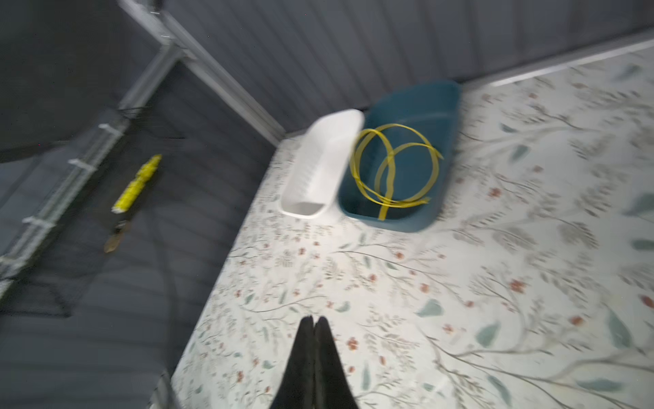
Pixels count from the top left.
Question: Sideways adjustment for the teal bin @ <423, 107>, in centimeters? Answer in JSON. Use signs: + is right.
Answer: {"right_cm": 20.4}

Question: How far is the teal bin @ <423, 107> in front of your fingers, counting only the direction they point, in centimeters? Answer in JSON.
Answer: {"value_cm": 38.2}

